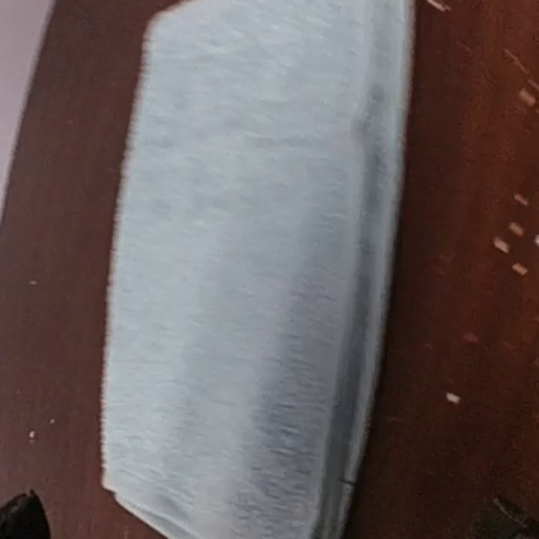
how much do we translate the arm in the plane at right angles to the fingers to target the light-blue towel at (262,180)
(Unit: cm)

0.1 right and 3.1 up

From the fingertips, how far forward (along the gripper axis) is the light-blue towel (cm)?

15.2

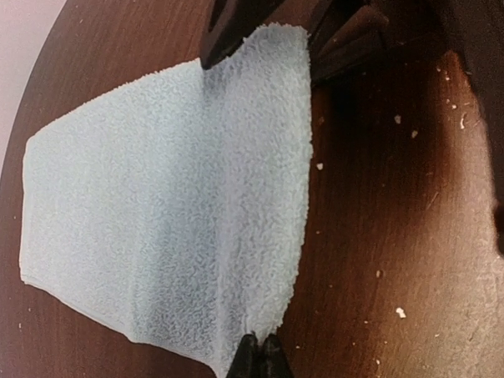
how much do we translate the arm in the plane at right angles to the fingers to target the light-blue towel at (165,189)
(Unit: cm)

4.9 left and 3.5 up

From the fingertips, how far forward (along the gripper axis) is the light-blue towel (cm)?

6.7

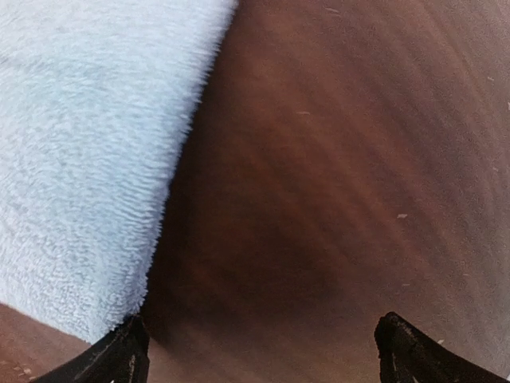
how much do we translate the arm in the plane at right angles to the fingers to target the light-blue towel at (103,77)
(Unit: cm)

5.6 left and 9.1 up

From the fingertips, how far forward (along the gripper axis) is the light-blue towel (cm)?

2.6

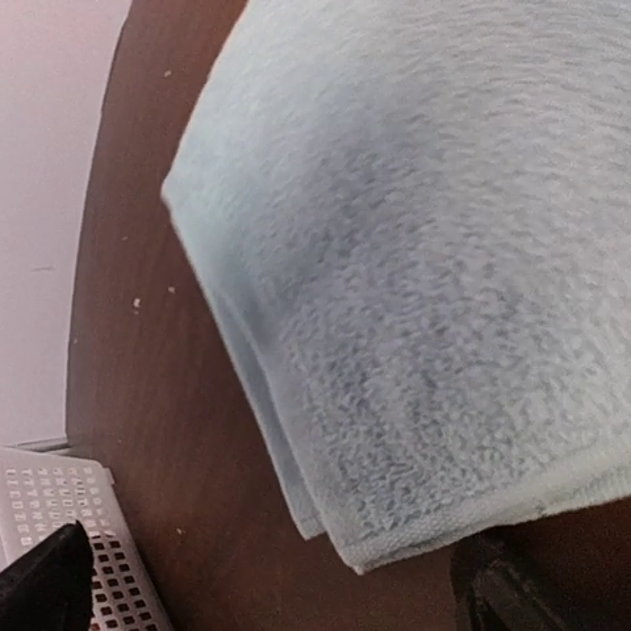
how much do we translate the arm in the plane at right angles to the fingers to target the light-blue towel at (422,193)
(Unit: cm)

3.4 right and 7.6 up

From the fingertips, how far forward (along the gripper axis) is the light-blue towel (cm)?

3.6

